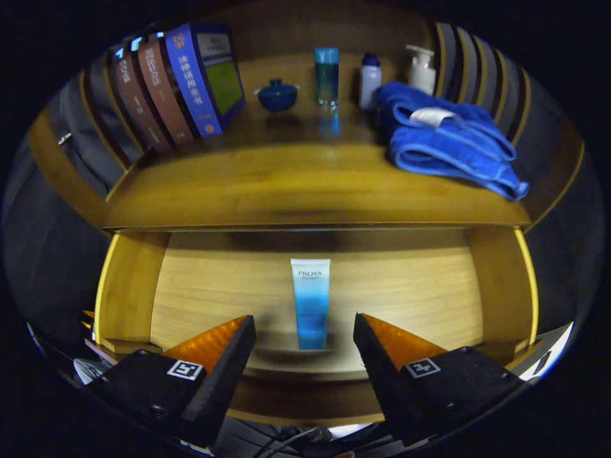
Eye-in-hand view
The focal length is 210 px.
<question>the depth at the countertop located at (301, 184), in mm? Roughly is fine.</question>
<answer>189 millimetres</answer>
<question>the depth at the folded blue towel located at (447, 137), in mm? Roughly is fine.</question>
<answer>143 millimetres</answer>
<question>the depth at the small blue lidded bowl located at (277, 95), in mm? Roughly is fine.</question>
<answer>278 millimetres</answer>
